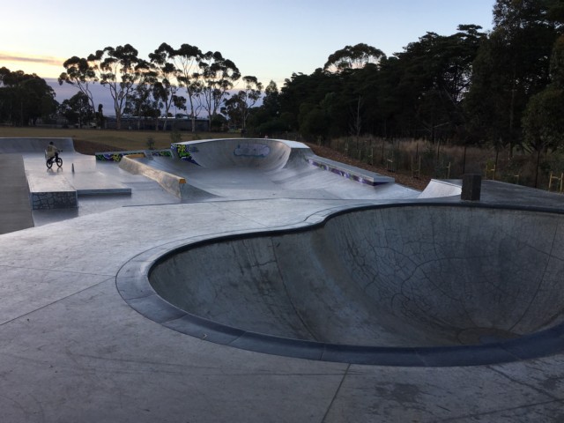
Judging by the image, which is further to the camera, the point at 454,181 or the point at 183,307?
the point at 454,181

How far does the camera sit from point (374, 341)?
664 cm

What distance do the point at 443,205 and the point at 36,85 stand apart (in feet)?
262

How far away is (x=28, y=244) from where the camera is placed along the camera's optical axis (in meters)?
7.39

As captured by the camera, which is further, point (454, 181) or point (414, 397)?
point (454, 181)

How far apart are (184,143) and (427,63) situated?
2458cm

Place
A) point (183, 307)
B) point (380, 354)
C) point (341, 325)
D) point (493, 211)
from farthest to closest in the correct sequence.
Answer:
point (493, 211) → point (341, 325) → point (183, 307) → point (380, 354)

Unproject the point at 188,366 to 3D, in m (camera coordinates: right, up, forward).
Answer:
(-0.72, -1.19, 3.65)

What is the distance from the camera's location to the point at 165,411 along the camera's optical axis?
9.93 feet

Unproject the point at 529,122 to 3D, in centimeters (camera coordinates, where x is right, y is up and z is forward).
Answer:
(1010, 362, 1933)

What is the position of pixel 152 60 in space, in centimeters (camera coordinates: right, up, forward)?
(-2060, 2411, 7544)

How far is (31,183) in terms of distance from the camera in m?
14.1

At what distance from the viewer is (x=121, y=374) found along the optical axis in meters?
3.48

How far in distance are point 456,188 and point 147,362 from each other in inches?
451

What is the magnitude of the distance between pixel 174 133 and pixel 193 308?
40.9 metres

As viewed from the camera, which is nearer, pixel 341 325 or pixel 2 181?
pixel 341 325

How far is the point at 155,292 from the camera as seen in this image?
5.34 meters

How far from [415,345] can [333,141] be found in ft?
108

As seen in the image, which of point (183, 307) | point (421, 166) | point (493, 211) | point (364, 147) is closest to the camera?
point (183, 307)

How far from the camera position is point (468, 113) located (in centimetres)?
3036

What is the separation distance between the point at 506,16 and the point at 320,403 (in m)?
28.4

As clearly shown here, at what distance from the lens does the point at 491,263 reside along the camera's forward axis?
9.21 meters
